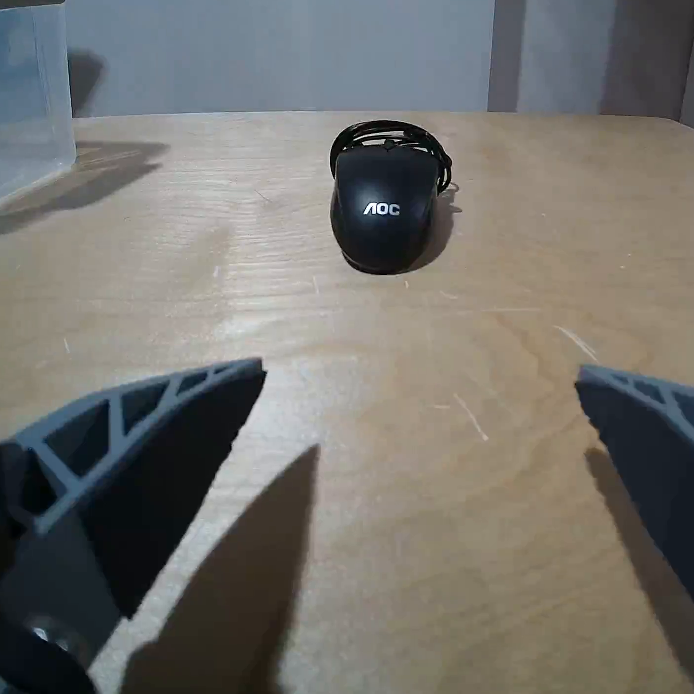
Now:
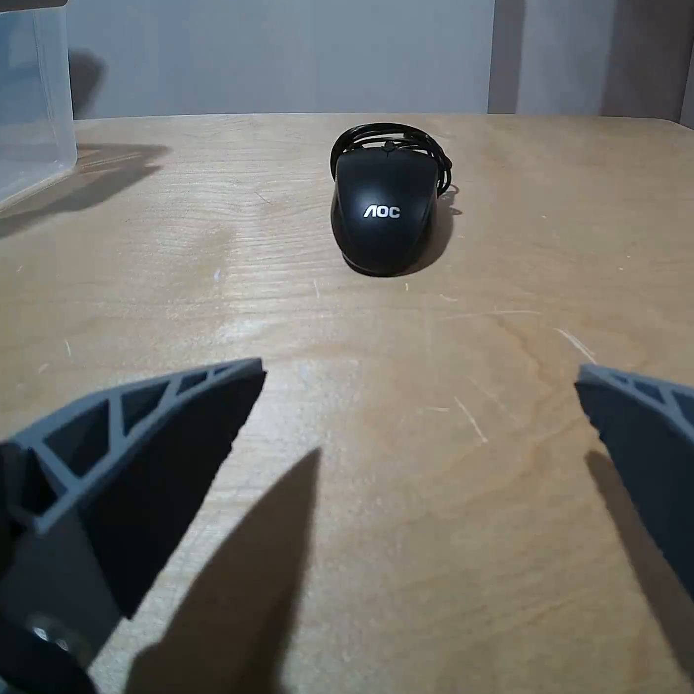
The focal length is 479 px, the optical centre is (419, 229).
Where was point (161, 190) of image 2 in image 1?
[160, 188]
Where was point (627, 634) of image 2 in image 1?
[628, 633]
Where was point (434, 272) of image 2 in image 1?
[434, 270]
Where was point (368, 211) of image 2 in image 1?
[367, 208]
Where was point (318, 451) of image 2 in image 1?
[317, 448]
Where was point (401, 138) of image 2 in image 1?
[401, 135]
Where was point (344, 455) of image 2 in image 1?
[343, 453]
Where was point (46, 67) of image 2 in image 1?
[45, 65]
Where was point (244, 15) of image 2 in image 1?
[243, 14]
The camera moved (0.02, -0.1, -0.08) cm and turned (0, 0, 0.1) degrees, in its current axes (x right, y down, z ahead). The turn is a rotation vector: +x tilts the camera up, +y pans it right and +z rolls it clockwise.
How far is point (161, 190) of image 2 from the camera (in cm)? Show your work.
In image 1: (160, 188)
Lens distortion: too large to triangulate
Estimated depth: about 33.5 cm
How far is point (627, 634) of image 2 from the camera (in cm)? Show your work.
In image 1: (628, 633)
Lens distortion: too large to triangulate
Estimated depth: about 9.1 cm
